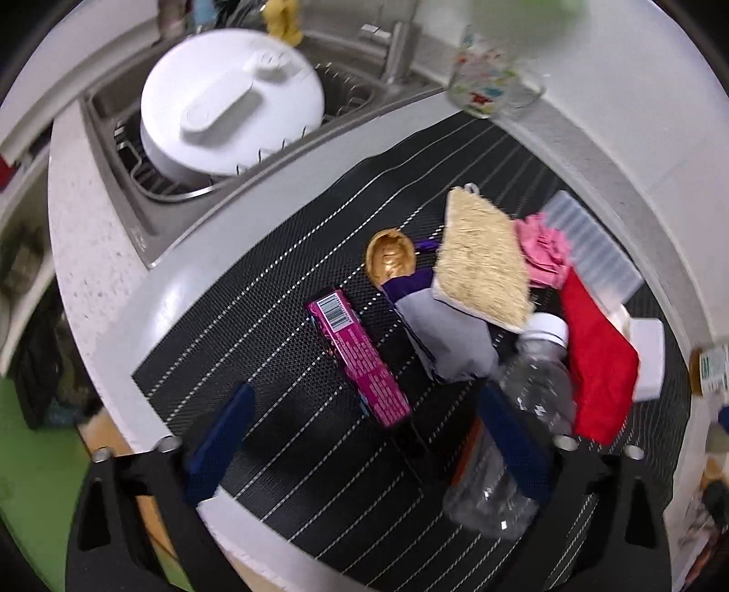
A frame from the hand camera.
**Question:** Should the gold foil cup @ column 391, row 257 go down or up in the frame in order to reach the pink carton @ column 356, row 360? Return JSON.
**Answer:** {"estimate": "down"}

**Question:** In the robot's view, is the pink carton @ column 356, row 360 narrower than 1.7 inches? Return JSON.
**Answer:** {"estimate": true}

